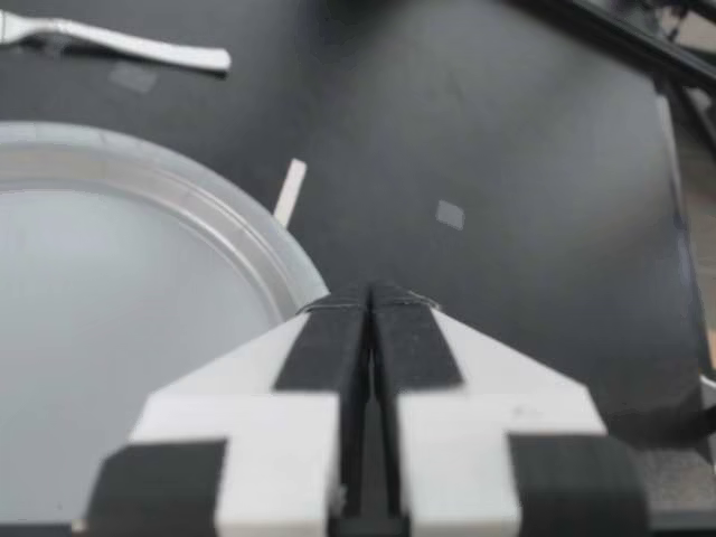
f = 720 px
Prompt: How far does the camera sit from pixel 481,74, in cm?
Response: 59.1 centimeters.

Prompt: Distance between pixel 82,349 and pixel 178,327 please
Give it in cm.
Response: 4.5 centimeters.

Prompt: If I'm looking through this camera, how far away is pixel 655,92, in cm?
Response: 69.9 centimeters.

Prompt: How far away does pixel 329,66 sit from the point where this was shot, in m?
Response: 0.515 meters.

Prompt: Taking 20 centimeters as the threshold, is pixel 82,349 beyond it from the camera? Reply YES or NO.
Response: YES.

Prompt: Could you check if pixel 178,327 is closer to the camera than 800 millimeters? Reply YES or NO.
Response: YES.

